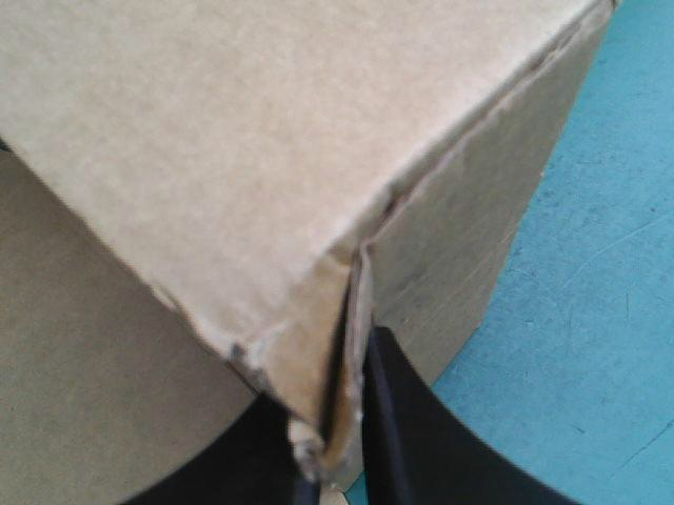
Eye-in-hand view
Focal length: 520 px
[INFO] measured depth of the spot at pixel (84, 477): 229 mm
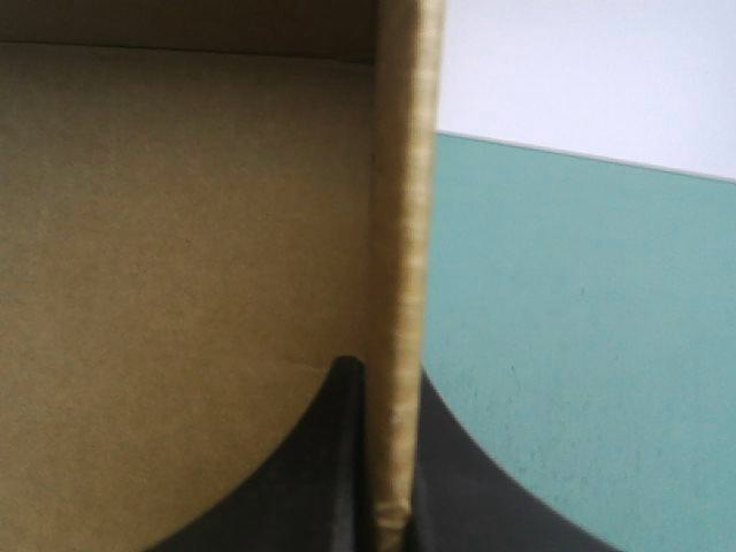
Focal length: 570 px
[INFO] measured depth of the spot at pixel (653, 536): 355 mm
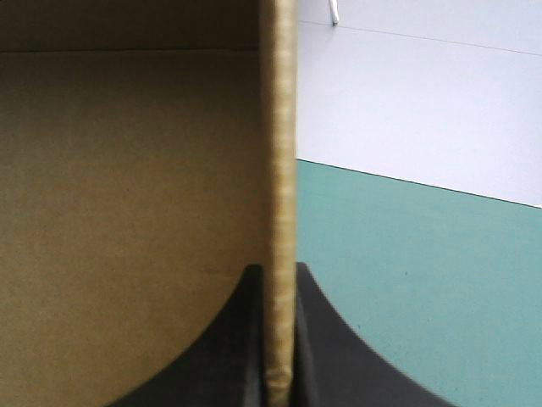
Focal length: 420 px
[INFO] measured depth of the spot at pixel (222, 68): 177 mm
